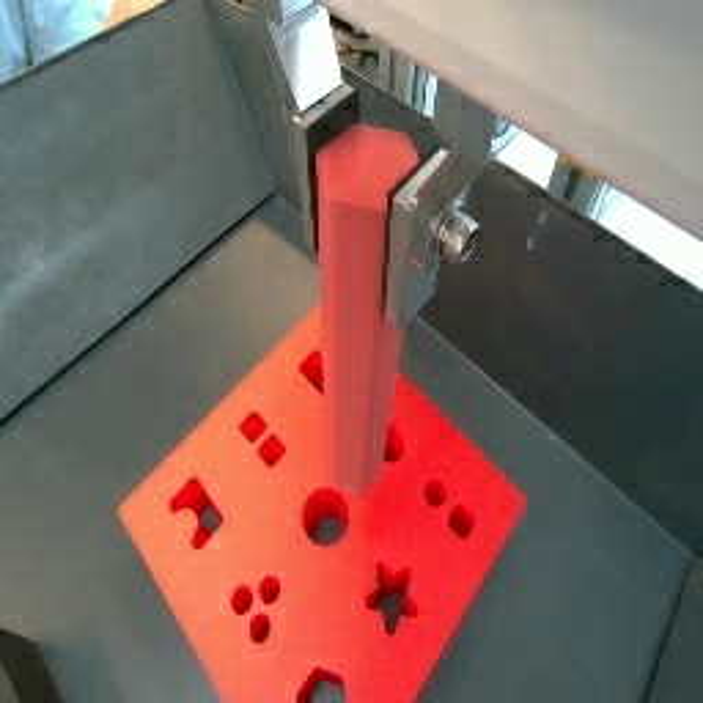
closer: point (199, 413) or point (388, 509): Point (388, 509)
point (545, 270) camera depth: 13.8 inches
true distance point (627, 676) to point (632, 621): 1.3 inches
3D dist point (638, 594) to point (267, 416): 12.9 inches
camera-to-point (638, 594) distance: 13.7 inches
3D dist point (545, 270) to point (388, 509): 7.6 inches
